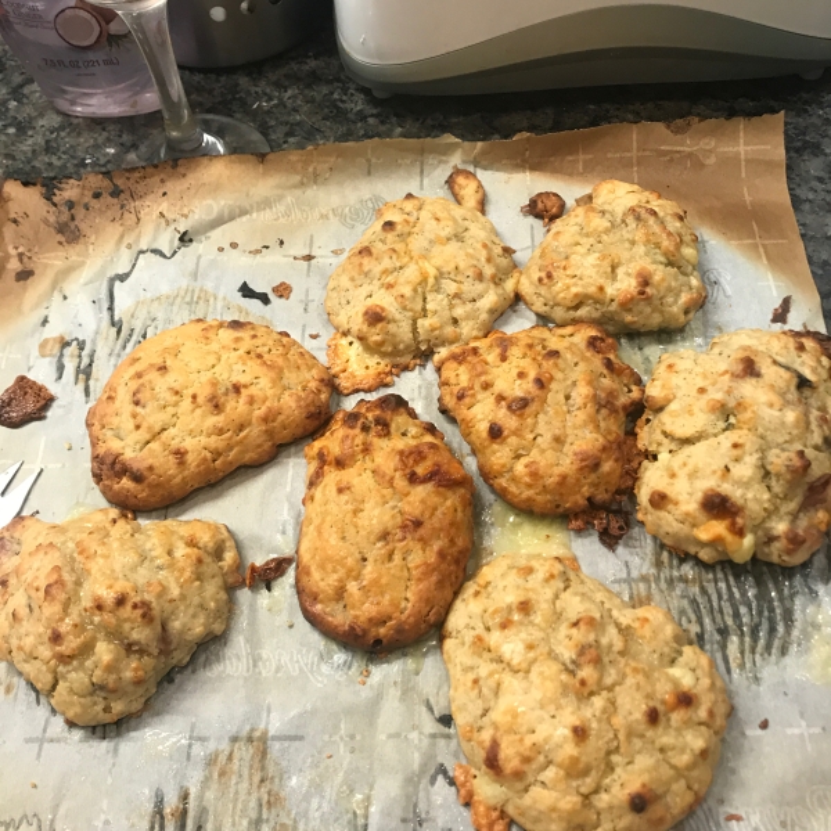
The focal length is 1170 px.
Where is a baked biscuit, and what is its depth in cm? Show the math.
Position in the image: (382, 528)
Endpoints: (374, 650), (391, 395)
Apparent size = √((391 − 374)² + (650 − 395)²) = 256 px
Actual size ≈ 10.1 cm
Depth = focal length × actual size / apparent size = 1170 × 10.1 / 256 = 46.2 cm
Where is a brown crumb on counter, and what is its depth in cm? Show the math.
Position in the image: (267, 571)
Endpoints: (245, 579), (292, 560)
Apparent size = √((292 − 245)² + (579 − 560)²) = 51 px
Actual size ≈ 2.1 cm
Depth = focal length × actual size / apparent size = 1170 × 2.1 / 51 = 48.2 cm
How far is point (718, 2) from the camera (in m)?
0.53
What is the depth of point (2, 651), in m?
0.46
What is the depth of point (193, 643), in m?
0.46
